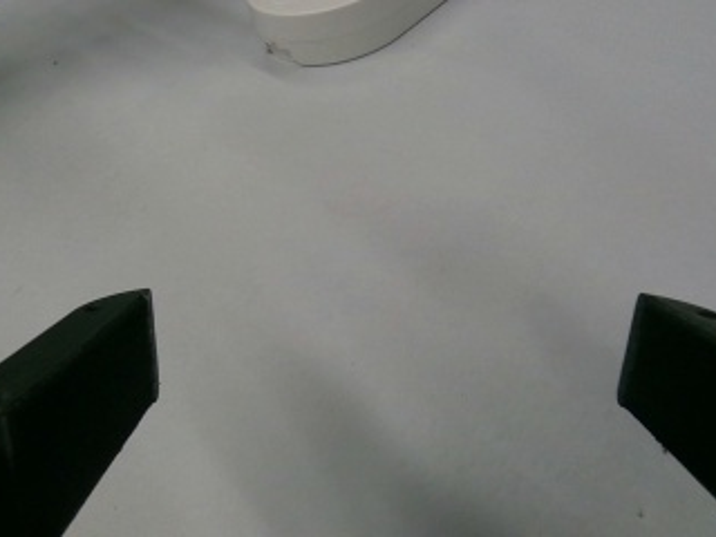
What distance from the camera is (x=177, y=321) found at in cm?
18.9

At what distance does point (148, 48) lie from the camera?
32.9 cm

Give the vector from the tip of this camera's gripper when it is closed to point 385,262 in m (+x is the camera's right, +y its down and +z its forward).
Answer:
(0.006, -0.009, 0.071)

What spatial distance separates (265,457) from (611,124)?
0.596 ft

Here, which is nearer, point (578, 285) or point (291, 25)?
point (578, 285)

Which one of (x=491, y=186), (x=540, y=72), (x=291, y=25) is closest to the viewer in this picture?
(x=491, y=186)

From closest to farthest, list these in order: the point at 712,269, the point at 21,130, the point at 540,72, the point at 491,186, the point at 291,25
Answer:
the point at 712,269 → the point at 491,186 → the point at 540,72 → the point at 291,25 → the point at 21,130

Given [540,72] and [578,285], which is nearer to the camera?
[578,285]

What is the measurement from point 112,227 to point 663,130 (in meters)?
0.241

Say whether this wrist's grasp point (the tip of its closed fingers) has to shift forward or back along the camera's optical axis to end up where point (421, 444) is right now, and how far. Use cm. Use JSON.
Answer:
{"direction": "forward", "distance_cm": 3.1}

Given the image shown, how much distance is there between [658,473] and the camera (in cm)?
12.7

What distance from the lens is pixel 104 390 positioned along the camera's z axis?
75 mm

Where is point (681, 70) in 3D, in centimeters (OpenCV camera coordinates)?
(13.4, -8.2, 20.7)

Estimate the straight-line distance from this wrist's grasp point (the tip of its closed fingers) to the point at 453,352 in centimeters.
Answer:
5.6

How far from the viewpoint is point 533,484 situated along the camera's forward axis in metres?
0.132

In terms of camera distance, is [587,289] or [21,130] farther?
[21,130]

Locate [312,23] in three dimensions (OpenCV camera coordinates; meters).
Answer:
(-0.023, -0.125, 0.246)

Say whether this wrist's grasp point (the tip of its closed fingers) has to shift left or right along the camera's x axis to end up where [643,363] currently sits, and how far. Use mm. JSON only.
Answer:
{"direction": "right", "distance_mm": 45}

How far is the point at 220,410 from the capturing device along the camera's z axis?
0.164 metres

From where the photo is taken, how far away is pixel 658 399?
8.2cm

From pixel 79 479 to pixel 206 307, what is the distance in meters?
0.123

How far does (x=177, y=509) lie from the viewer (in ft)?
0.484

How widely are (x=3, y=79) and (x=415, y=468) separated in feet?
1.352

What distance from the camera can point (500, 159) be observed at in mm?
200

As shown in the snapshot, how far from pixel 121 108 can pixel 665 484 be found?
0.317 meters

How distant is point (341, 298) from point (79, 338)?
11.2cm

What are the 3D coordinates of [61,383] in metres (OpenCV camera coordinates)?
(-0.041, 0.016, 0.065)
